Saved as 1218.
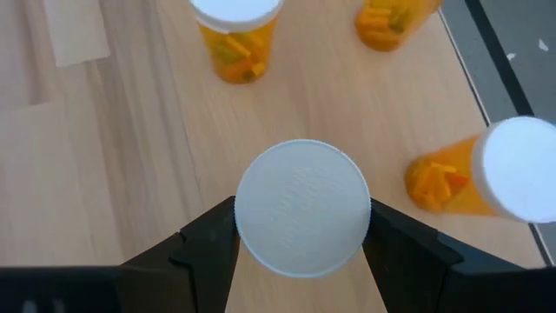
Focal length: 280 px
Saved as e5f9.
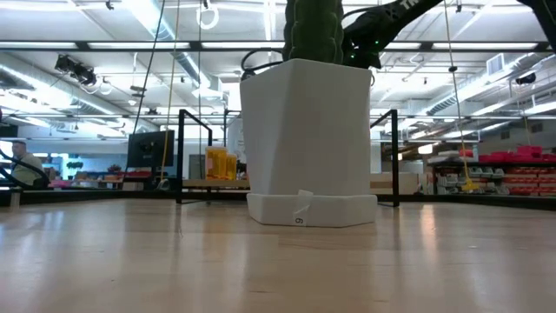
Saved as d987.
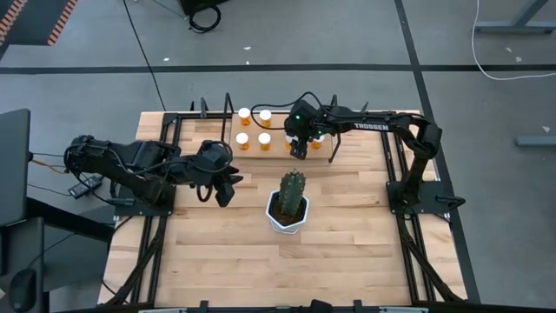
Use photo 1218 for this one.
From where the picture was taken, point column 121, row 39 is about 23 cm away.
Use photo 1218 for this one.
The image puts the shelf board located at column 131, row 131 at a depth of 22 cm.
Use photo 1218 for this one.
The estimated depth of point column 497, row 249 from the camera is 18 cm.
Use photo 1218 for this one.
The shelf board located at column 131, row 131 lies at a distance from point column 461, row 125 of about 24 cm.
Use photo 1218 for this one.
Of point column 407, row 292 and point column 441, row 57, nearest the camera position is point column 407, row 292.
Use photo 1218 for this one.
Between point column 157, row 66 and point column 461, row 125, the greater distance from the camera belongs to point column 157, row 66.
